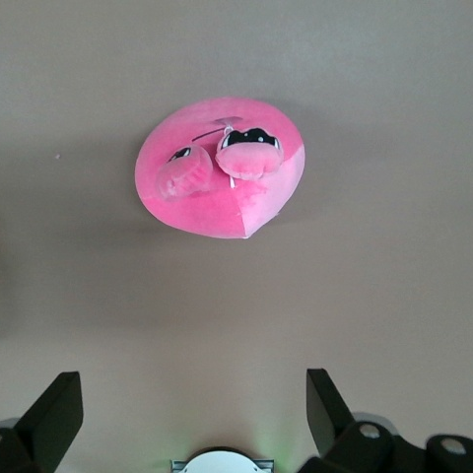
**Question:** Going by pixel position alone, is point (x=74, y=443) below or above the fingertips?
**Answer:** In the picture, point (x=74, y=443) is below the fingertips.

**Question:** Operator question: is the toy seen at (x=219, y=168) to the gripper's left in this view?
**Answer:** No.

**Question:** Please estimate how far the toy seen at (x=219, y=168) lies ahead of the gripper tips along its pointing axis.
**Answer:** 19 centimeters.

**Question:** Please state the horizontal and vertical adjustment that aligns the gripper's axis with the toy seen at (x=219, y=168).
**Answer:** Right by 1 centimeter, up by 10 centimeters.

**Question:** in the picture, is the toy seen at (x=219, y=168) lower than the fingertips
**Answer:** No.

